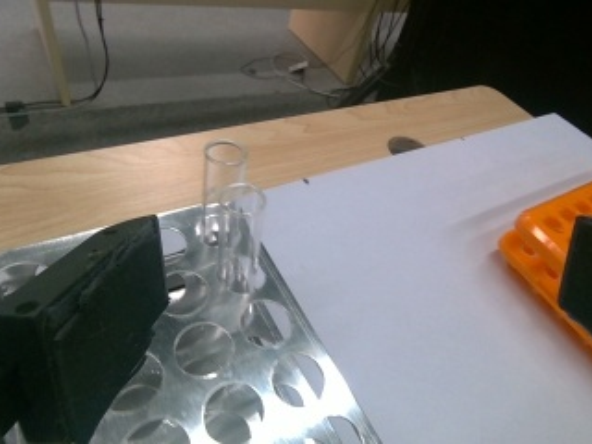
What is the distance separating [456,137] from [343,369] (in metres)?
0.329

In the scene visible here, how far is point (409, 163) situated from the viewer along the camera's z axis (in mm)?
362

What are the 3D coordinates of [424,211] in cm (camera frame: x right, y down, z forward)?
(10.5, -0.8, 32.1)

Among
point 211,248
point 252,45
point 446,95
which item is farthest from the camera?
point 252,45

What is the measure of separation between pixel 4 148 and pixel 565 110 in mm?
1593

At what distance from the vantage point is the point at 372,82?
1457 millimetres

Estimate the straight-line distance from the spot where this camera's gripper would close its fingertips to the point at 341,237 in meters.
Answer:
0.173

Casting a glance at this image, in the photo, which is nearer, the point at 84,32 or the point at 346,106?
the point at 346,106

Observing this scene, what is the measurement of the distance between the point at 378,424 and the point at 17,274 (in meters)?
0.172

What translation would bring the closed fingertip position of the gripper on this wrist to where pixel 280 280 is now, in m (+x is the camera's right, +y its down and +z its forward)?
(-0.022, 0.021, 0.050)

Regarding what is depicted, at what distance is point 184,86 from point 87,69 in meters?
0.354

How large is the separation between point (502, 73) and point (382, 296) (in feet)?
3.962

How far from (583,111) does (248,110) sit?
1115mm

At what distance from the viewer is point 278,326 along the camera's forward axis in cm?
14.7

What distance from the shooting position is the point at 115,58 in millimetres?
1656

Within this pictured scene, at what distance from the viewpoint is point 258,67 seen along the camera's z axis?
6.022 feet

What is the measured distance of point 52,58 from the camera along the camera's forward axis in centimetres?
130.0

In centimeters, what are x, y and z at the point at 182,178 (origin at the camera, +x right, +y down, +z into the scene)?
(-8.8, -3.4, 32.0)

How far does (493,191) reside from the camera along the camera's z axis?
35.9 centimetres

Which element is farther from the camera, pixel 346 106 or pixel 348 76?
pixel 348 76

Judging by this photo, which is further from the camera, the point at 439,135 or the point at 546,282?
the point at 439,135

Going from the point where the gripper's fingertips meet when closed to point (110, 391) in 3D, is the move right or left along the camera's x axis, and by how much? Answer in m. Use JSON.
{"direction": "left", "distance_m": 0.050}

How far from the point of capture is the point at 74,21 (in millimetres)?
1786

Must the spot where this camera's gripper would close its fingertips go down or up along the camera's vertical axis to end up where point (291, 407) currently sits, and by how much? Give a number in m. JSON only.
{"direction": "down", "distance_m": 0.057}

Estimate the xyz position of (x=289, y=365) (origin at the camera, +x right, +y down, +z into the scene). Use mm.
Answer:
(-2, 49, 138)

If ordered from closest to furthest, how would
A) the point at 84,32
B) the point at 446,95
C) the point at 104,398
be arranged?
the point at 104,398 → the point at 446,95 → the point at 84,32

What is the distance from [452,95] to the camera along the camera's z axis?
523mm
